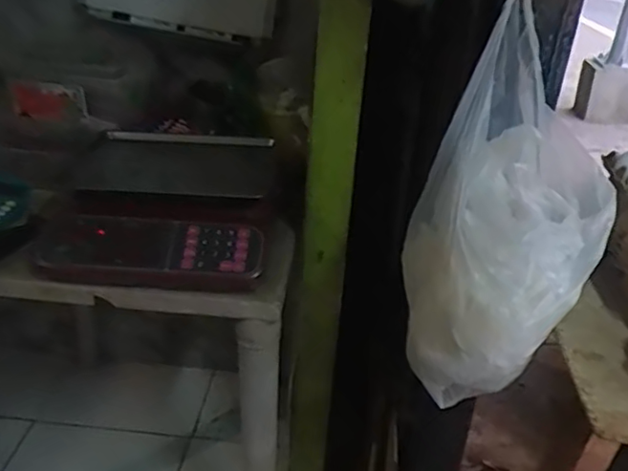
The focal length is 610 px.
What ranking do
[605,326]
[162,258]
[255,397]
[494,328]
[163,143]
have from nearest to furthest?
[494,328] → [605,326] → [162,258] → [255,397] → [163,143]

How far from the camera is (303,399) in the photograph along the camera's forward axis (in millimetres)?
1165

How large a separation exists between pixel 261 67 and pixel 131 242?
50.5 cm

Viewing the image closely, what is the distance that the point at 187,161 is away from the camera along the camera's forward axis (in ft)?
3.50

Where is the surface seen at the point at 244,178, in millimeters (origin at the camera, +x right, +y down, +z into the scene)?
(-129, -106, 1125)

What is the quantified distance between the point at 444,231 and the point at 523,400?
1.20 meters

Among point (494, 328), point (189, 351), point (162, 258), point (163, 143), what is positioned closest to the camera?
point (494, 328)

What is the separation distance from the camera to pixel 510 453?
5.278 feet

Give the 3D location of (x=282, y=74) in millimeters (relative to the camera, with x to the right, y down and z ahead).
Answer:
(-61, -311, 1178)

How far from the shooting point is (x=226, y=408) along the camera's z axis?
1.58 meters

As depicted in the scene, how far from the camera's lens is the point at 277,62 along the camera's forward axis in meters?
1.18

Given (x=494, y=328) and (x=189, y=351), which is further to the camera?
(x=189, y=351)

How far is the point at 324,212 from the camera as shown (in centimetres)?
94.2

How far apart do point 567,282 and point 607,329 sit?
0.11 meters

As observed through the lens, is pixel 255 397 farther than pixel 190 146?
No

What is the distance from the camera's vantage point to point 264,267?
843mm

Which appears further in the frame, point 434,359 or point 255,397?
point 255,397

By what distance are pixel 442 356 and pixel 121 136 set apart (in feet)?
2.25

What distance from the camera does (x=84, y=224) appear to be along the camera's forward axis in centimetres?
88.8

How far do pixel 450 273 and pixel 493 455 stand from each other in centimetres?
116.0

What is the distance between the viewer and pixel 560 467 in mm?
823

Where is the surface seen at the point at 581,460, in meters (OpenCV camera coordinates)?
(0.340, 0.287, 0.767)

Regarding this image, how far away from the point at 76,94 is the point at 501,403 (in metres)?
1.35
